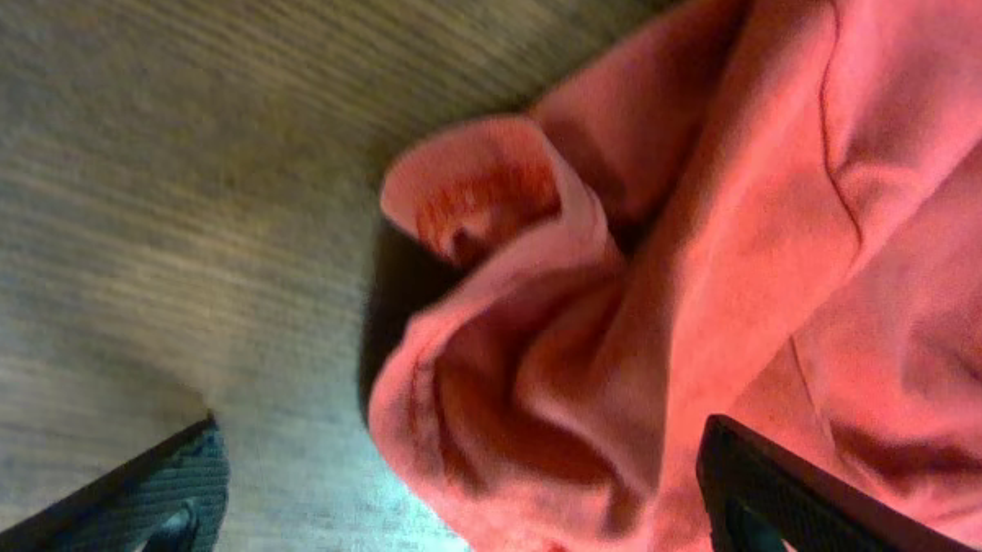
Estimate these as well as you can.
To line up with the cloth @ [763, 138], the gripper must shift right.
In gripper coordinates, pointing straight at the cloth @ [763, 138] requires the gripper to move up.
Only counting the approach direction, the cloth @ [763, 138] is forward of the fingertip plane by 0.9 inches.
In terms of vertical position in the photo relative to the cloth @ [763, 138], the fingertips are further down.
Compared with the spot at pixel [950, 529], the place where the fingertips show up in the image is higher.
